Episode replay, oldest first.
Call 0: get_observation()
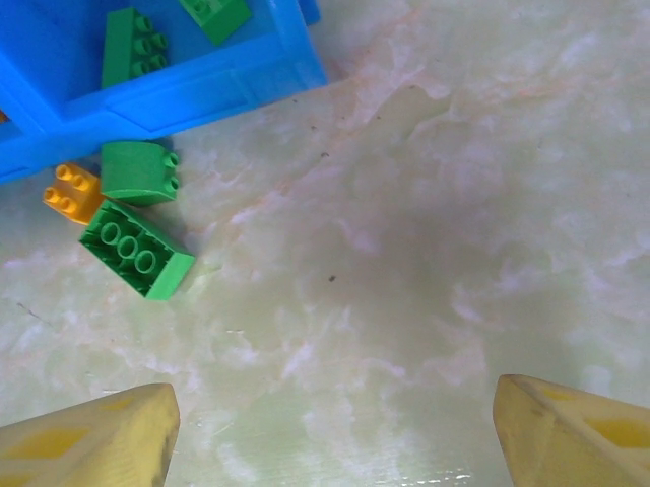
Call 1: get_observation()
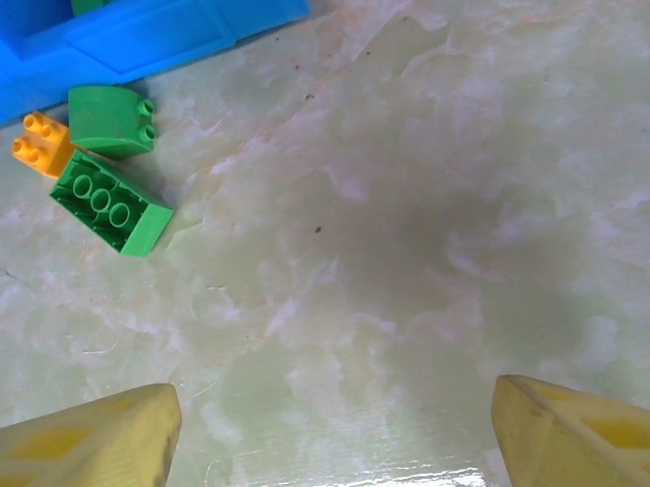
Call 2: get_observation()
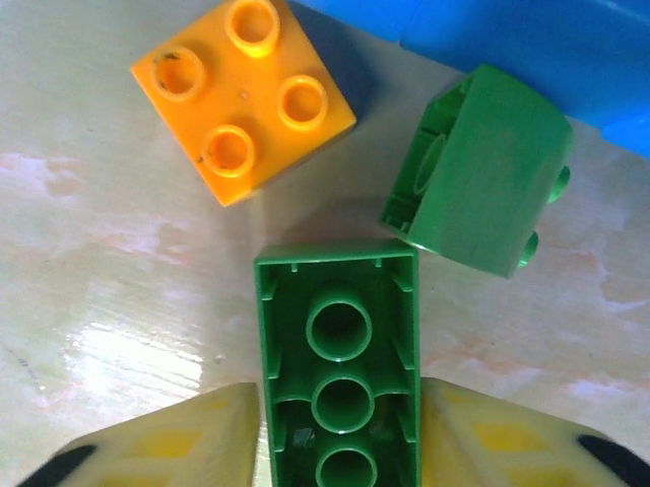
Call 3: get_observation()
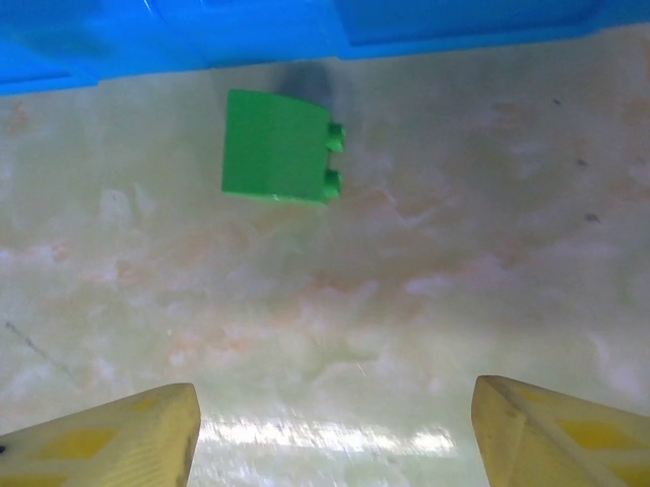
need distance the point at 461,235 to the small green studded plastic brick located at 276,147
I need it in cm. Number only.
7.1
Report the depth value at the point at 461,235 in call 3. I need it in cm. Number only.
14.1
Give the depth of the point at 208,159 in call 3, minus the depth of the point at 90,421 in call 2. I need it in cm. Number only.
4.9
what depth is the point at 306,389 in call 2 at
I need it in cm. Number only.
8.0
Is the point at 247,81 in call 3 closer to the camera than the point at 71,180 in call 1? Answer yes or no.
Yes
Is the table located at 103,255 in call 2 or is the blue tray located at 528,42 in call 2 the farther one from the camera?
table
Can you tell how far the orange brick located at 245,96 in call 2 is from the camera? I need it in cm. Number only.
7.3
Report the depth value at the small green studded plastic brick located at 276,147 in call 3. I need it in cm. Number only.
12.3
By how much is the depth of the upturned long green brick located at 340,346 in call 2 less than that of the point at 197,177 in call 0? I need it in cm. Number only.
17.0
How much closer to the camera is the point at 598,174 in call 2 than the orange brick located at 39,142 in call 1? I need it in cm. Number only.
13.5
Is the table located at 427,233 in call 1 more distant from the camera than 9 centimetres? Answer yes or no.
Yes
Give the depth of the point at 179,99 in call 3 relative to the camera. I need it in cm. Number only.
15.3
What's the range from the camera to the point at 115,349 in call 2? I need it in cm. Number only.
10.0
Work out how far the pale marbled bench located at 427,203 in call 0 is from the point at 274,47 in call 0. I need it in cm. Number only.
10.8
